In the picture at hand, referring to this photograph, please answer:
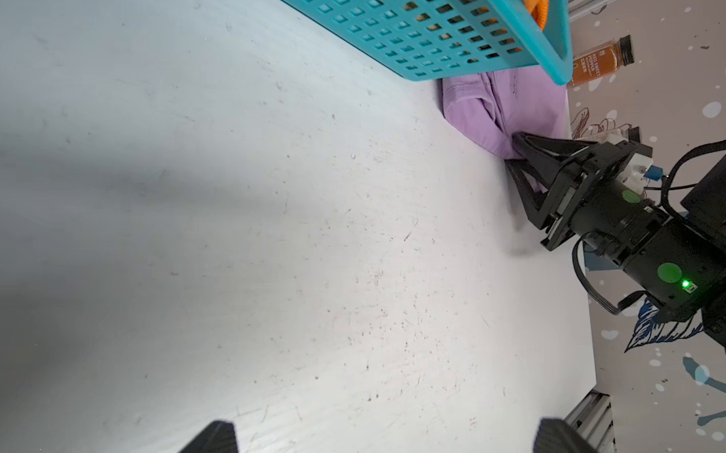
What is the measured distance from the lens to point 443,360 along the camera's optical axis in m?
0.26

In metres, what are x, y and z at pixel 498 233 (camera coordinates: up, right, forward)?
(-0.007, 0.142, 0.348)

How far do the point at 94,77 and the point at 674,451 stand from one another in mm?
830

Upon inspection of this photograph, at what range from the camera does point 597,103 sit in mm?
655

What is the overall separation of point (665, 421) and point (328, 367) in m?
0.68

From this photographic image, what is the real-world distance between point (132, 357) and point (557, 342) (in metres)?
0.47

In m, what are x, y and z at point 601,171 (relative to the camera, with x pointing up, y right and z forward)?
(0.042, 0.193, 0.265)

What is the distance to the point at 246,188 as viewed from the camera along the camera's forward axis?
0.17m

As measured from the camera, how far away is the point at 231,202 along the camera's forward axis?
0.16 metres

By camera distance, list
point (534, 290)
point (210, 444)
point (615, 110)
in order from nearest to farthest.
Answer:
point (210, 444) < point (534, 290) < point (615, 110)

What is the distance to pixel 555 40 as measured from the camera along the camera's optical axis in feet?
0.69

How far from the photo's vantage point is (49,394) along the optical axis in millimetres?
113

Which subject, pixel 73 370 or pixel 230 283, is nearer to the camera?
pixel 73 370

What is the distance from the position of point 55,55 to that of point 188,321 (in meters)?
0.10

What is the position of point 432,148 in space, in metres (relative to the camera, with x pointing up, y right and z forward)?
(0.060, 0.058, 0.281)

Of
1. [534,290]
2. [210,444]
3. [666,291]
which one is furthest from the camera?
[534,290]

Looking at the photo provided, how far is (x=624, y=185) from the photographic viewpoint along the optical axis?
276 millimetres

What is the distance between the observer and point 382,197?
231 mm

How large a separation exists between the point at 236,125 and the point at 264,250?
0.184 feet

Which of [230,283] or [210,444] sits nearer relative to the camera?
[210,444]

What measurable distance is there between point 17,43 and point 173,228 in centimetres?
6.9

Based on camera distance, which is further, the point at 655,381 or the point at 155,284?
the point at 655,381

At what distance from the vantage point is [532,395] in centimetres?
35.9
